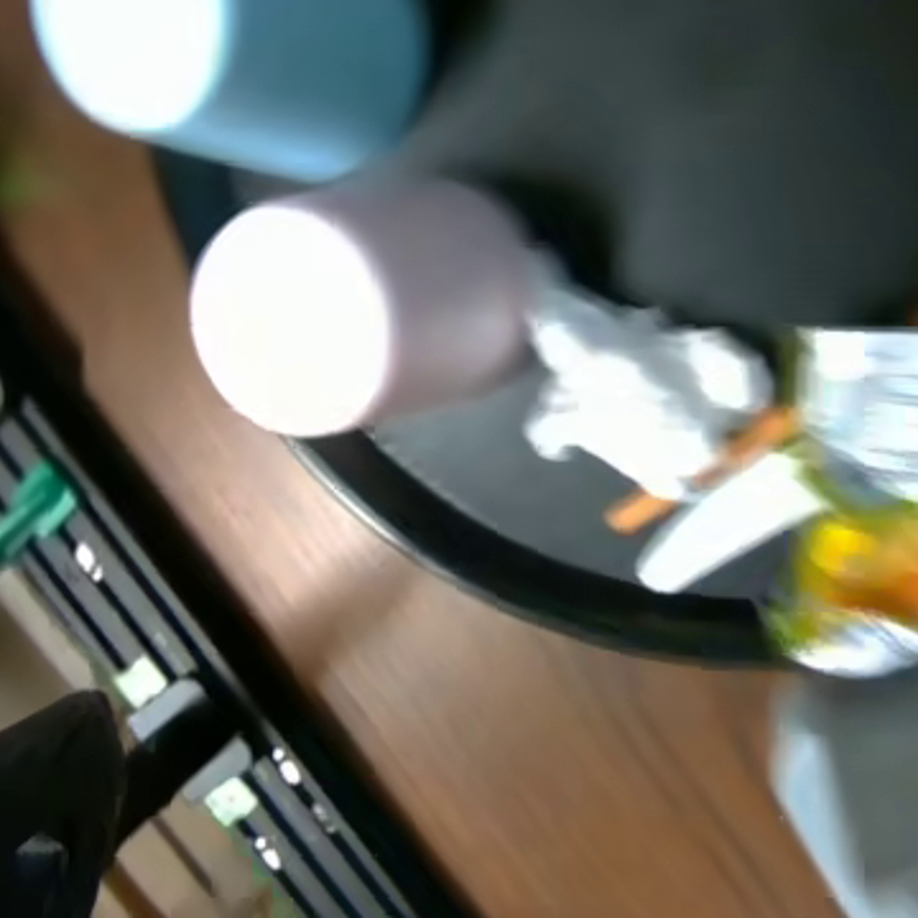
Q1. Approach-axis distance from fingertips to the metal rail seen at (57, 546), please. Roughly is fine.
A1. 22 cm

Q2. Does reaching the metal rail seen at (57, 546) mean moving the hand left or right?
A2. left

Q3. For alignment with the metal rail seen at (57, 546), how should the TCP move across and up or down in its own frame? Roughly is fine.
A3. left 20 cm and down 11 cm

